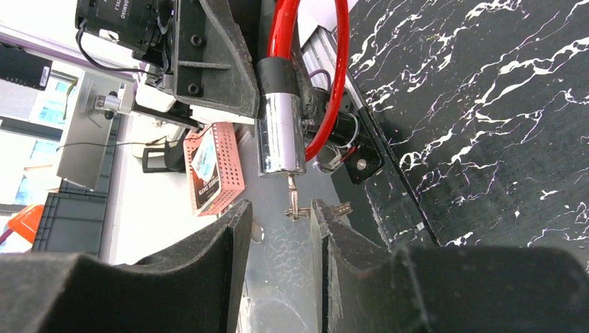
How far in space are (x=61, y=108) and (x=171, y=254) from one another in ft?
11.344

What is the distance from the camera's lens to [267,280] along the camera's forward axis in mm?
693

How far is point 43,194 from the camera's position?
2.073 m

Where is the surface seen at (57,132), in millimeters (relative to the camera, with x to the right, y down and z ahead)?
(-2078, -329, 2610)

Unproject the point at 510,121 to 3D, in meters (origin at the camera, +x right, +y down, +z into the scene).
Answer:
(0.256, -0.057, 0.353)

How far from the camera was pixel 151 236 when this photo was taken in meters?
2.187

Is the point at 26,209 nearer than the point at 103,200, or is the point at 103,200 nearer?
the point at 26,209

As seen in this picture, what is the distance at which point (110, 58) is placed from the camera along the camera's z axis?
2.133 ft

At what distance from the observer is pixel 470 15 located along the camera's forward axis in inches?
16.52

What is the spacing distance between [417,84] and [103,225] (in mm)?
2218

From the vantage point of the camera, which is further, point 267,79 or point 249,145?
point 249,145

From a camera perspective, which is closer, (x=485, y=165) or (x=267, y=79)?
(x=267, y=79)

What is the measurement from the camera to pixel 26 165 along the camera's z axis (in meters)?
2.295

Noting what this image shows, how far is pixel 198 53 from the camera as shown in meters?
0.189

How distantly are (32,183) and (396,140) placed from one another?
277.7 cm

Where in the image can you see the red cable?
[338, 83]

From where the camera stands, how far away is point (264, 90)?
14.9cm

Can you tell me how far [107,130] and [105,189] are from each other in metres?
1.573

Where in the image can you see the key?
(293,202)

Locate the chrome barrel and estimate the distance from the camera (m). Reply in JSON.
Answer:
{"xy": [280, 135], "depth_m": 0.147}
